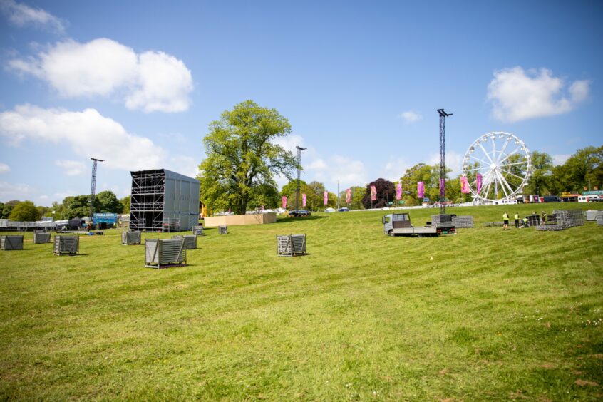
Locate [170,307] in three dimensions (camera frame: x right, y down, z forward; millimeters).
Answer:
(-3549, 2891, 9609)

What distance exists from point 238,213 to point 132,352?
51257mm

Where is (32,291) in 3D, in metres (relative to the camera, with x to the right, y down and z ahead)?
(-8.70, 2.91, 11.45)

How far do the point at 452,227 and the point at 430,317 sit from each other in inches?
840

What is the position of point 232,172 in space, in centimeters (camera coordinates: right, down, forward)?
(-1091, -453, 5559)

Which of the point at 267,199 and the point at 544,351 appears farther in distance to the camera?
the point at 267,199

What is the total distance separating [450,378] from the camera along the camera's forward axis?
215 inches

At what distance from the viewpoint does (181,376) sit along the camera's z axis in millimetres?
5625

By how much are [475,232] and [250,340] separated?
2469cm

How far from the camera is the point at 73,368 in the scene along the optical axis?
5.93 metres

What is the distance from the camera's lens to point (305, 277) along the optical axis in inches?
533

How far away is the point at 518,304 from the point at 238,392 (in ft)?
24.1

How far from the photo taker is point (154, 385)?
535cm

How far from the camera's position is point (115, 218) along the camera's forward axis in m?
63.6

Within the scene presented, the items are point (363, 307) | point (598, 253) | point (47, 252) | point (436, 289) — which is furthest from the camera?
point (47, 252)

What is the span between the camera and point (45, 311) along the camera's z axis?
921 cm

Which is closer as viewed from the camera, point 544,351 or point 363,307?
point 544,351

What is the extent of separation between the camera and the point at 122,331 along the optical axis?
7.76m

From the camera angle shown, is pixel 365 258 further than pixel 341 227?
No

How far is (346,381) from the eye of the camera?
5.40m

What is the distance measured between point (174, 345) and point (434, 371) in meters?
4.76

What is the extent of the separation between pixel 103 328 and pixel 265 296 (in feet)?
14.4

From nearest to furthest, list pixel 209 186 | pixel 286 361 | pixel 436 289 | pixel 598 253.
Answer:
pixel 286 361
pixel 436 289
pixel 598 253
pixel 209 186
